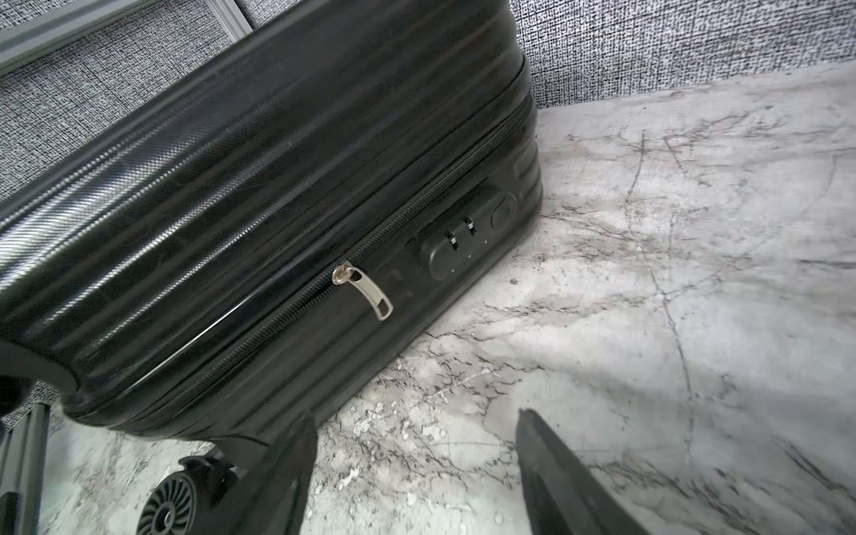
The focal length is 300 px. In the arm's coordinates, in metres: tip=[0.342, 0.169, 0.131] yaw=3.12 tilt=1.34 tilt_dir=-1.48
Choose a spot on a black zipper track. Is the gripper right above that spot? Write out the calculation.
Black zipper track: at (439, 185)
Spot straight below the gripper: (507, 516)
Error right in the image ≈ 0.015 m (measured in the arm's xy plane; from this camera angle, the point appears left of the landing spot)
Error up in the image ≈ 0.123 m
Image right, in the arm's axes = (cos(yaw), sin(yaw)) = (cos(3.12), sin(3.12)) = (-1.000, 0.022)
Image up, in the arm's axes = (-sin(yaw), cos(yaw)) = (-0.022, -1.000)
Move = error right · image right + error up · image up = 0.015 · (-1.000, 0.022) + 0.123 · (-0.022, -1.000) = (-0.018, -0.123) m
New position = tip + move = (0.342, 0.169) + (-0.018, -0.123) = (0.324, 0.046) m
Length of the move = √((-0.018)² + (-0.123)²) = 0.124 m
Lined up (within 0.02 m)? 0.124 ≥ 0.02, so no
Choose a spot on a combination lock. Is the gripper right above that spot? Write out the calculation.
Combination lock: at (463, 236)
Spot straight below the gripper: (507, 516)
Error right in the image ≈ 0.017 m (measured in the arm's xy plane; from this camera angle, the point appears left of the landing spot)
Error up in the image ≈ 0.126 m
Image right, in the arm's axes = (cos(yaw), sin(yaw)) = (cos(3.12), sin(3.12)) = (-1.000, 0.022)
Image up, in the arm's axes = (-sin(yaw), cos(yaw)) = (-0.022, -1.000)
Move = error right · image right + error up · image up = 0.017 · (-1.000, 0.022) + 0.126 · (-0.022, -1.000) = (-0.020, -0.126) m
New position = tip + move = (0.342, 0.169) + (-0.020, -0.126) = (0.322, 0.043) m
Length of the move = √((-0.020)² + (-0.126)²) = 0.128 m
Lined up (within 0.02 m)? 0.128 ≥ 0.02, so no
